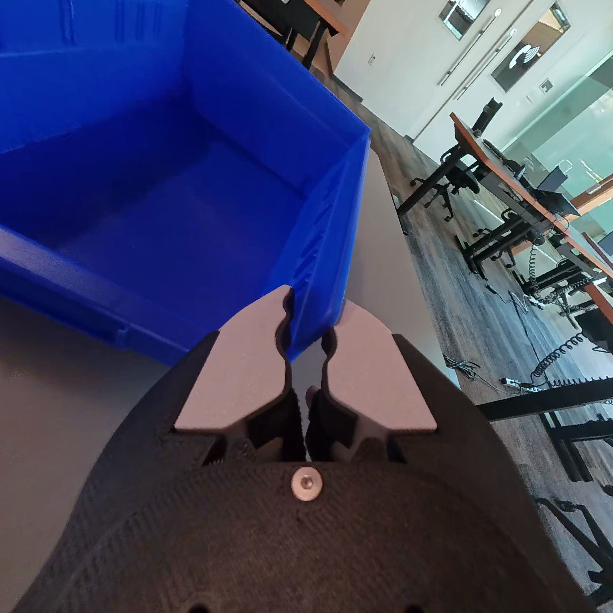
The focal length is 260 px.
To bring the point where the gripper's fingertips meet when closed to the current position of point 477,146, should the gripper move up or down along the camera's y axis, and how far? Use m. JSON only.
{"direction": "up", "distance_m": 1.062}

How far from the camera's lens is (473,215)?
13.172 ft

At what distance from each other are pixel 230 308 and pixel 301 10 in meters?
1.677

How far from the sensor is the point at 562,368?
2.592m

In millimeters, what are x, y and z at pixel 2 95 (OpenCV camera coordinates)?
(-163, -113, 138)

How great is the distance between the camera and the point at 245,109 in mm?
280

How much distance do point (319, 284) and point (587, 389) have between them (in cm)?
142.8

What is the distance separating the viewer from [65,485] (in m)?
0.112

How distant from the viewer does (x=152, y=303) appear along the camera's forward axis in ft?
0.364

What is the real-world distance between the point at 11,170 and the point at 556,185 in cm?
438.7

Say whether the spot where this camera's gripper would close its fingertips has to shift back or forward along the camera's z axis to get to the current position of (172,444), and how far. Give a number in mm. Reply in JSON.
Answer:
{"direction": "back", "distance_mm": 85}

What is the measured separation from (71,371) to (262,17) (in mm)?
2057

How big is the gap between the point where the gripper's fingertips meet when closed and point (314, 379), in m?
0.089

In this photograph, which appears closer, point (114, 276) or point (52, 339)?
point (52, 339)

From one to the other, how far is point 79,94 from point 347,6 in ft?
18.063

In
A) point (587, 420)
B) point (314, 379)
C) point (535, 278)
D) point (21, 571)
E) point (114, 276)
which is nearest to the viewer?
point (21, 571)

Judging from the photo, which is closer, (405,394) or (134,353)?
(405,394)

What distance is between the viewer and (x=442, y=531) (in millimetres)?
44

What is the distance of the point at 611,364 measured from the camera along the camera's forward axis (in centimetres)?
343.7

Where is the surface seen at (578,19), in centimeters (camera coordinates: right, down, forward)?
(339.6, -358.4, 321.7)

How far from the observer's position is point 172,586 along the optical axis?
0.038 meters

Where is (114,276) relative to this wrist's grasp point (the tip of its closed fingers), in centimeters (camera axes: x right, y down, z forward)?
(-11.7, -1.0, 1.4)

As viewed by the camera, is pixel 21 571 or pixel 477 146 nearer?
pixel 21 571

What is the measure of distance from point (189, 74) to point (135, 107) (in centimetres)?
7.8

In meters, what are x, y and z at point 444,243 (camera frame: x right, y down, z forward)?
(1.453, -0.660, 2.706)

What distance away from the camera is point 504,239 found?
267.3 cm

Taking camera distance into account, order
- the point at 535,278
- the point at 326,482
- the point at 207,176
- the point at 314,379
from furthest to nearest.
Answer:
the point at 535,278 > the point at 207,176 > the point at 314,379 > the point at 326,482
